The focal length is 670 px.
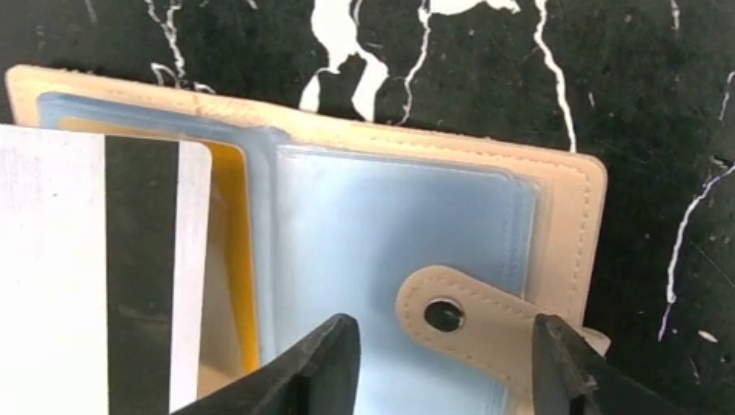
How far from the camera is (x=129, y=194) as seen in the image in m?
0.141

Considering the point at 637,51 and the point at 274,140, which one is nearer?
the point at 637,51

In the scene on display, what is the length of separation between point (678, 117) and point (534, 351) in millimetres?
60

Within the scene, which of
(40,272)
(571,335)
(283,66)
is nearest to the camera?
(571,335)

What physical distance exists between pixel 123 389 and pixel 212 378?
0.029m

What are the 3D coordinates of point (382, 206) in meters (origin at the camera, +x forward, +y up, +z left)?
(0.159, 0.000, -0.004)

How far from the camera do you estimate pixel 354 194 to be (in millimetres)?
161

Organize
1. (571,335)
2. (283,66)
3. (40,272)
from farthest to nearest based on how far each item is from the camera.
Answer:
(283,66) → (40,272) → (571,335)

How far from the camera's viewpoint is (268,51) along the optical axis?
0.540 ft

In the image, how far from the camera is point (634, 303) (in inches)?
5.62

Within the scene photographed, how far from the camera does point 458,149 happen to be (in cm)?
14.9

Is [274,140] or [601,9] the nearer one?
[601,9]

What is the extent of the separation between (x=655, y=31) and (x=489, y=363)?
3.27 inches

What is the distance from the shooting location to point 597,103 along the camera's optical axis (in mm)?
133

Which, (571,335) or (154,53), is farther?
(154,53)

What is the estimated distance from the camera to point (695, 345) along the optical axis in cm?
13.9

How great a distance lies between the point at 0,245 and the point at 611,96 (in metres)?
0.122

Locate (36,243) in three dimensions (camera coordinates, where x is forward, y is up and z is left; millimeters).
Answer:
(140, -7, 63)

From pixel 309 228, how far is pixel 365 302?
23 millimetres

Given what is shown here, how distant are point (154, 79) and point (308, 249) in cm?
6.0

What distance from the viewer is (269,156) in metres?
0.168

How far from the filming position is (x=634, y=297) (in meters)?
0.142

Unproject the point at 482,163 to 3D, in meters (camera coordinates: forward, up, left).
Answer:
(0.147, 0.010, -0.026)
